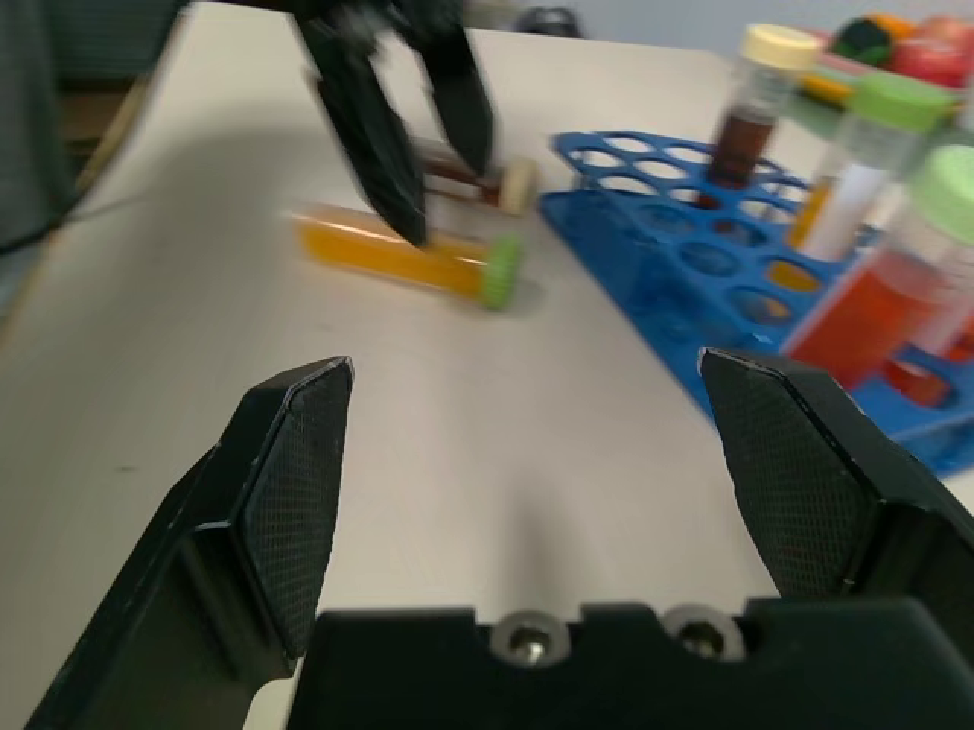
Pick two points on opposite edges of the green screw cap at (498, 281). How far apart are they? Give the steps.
Actual size ≈ 3.5 cm
Opposite edges: (491, 309), (510, 235)
Size in the image = sqrt((510 - 491)^2 + (309 - 235)^2) = 76 px
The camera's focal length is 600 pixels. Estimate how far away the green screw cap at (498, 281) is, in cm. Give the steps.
Distance = focal length * actual size / size in the image = 600 * 3.5 / 76 = 27.6 cm
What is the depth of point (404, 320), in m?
0.26
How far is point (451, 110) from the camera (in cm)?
27.0
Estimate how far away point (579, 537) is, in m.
0.19
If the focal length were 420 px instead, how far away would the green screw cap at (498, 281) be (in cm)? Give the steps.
Distance = focal length * actual size / size in the image = 420 * 3.5 / 76 = 19.3 cm
